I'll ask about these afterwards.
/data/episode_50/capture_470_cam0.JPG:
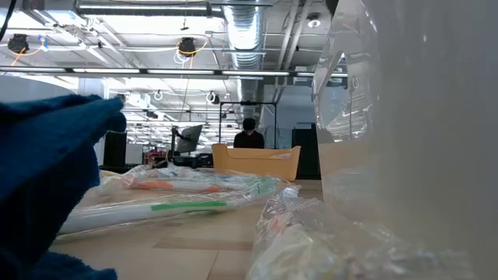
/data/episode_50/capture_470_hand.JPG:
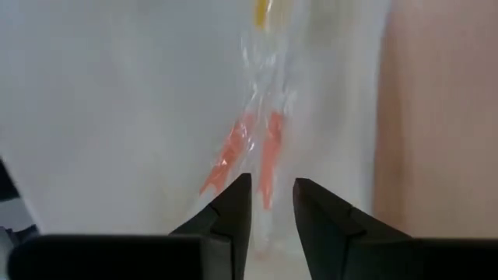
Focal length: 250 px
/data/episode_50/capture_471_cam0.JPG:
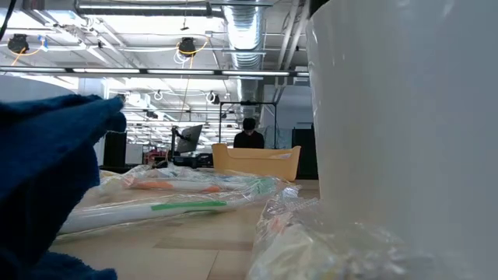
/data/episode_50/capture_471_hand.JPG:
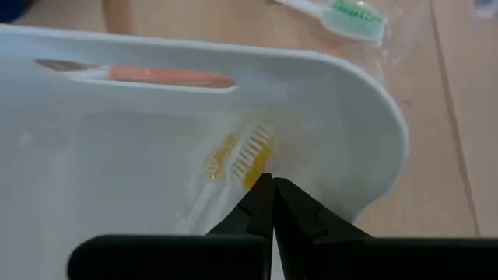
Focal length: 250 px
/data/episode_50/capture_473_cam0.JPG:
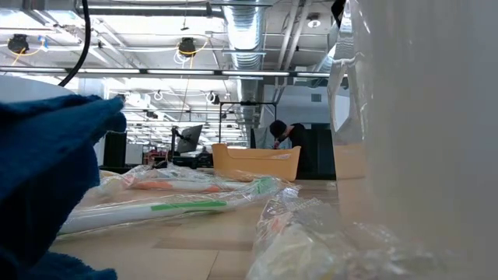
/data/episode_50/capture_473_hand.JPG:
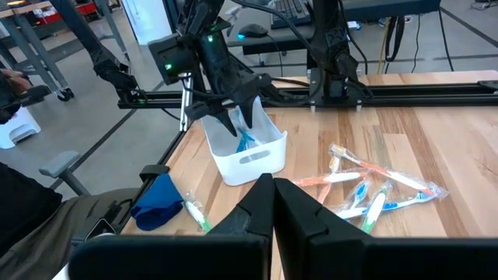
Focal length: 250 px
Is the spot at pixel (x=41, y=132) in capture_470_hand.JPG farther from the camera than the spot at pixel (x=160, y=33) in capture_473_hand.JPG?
no
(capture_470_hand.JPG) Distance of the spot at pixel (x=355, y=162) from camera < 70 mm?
no
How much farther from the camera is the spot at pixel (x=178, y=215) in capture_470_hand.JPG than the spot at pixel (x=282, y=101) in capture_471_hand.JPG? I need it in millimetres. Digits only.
66
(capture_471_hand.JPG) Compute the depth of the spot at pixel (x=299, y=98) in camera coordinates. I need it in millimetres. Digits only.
131
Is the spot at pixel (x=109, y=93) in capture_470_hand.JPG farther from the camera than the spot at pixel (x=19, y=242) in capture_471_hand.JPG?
yes
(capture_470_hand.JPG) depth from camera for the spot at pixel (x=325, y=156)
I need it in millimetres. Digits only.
152
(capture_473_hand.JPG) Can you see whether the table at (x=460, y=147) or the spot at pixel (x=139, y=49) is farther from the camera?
spot at pixel (x=139, y=49)
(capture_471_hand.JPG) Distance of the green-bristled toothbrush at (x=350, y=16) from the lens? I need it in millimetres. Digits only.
130
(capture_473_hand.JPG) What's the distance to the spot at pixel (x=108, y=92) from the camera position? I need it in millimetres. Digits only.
3025
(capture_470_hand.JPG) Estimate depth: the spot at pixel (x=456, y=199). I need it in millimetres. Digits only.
143
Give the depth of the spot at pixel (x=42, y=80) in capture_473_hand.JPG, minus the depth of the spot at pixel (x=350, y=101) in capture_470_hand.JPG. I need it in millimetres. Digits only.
2717
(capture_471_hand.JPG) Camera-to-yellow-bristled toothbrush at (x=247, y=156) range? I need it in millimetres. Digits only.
131
